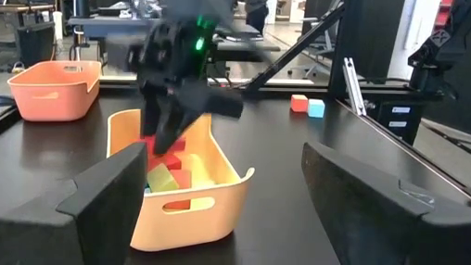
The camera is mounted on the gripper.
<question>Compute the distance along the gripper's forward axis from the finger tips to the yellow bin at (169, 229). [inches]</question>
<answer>4.8 in.</answer>
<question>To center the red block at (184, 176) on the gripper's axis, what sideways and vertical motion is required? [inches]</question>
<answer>Left: 1.2 in and down: 6.6 in.</answer>
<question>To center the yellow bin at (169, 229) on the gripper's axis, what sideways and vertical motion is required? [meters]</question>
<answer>Left: 0.038 m and down: 0.149 m.</answer>
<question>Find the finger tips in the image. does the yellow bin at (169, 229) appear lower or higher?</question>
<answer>Lower.</answer>
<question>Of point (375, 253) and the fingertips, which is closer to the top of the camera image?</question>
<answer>The fingertips.</answer>
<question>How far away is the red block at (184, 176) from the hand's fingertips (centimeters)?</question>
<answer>29.0 cm.</answer>
